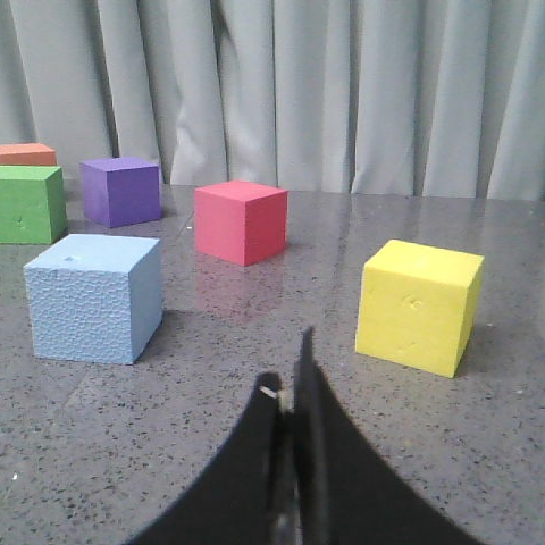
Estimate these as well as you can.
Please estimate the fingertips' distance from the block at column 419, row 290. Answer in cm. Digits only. 22.2
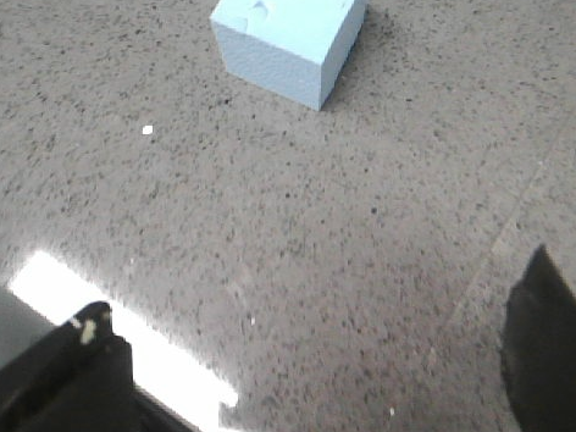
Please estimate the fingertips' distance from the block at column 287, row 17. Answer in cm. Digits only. 20.0
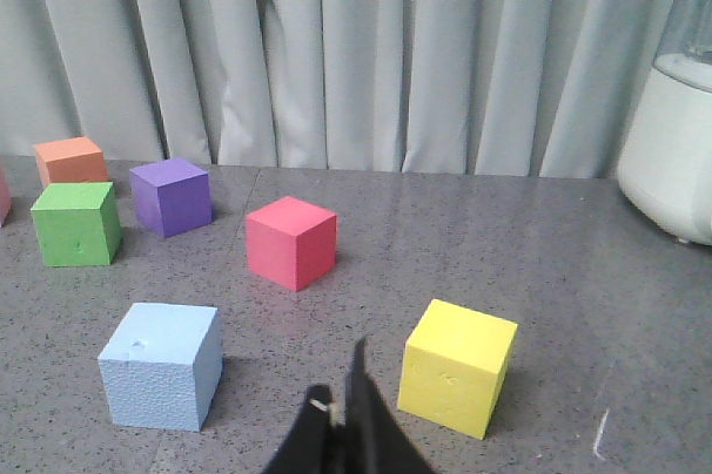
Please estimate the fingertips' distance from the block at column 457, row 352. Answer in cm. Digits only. 26.9
